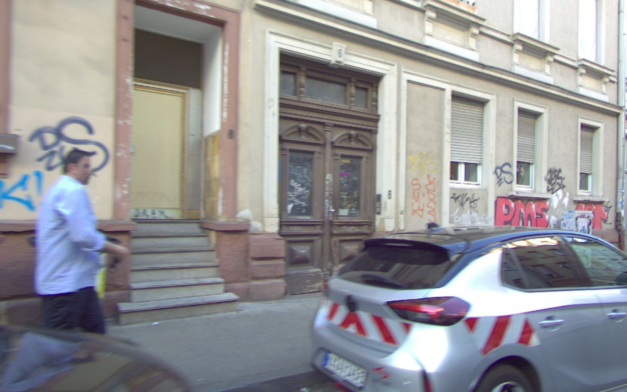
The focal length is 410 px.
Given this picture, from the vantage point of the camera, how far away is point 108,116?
501cm

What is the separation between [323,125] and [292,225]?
169cm

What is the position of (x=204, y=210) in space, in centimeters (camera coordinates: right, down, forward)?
(-176, 23, 657)

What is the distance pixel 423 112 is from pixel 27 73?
6.25 m

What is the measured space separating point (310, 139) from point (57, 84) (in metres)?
3.52

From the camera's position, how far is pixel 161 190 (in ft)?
20.6

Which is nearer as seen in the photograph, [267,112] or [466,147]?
[267,112]

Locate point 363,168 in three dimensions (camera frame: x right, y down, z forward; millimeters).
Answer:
(880, -475, 7301)

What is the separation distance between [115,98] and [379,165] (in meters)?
4.31

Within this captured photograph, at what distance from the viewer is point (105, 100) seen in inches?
196

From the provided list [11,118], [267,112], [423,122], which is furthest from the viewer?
[423,122]

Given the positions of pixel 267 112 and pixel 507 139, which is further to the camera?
pixel 507 139

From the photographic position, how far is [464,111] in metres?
8.75

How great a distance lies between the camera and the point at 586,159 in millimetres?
11446

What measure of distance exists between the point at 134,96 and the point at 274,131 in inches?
83.6

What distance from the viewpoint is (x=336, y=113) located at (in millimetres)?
6957

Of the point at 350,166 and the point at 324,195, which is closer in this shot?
the point at 324,195

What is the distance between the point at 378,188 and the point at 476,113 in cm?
322

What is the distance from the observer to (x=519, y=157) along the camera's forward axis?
9767mm

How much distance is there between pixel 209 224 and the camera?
6.06 meters

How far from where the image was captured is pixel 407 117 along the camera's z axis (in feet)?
25.1

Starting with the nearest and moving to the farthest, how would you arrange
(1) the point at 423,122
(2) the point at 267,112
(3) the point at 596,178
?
1. (2) the point at 267,112
2. (1) the point at 423,122
3. (3) the point at 596,178

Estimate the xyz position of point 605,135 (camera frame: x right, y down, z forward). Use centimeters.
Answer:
(819, -163, 1165)
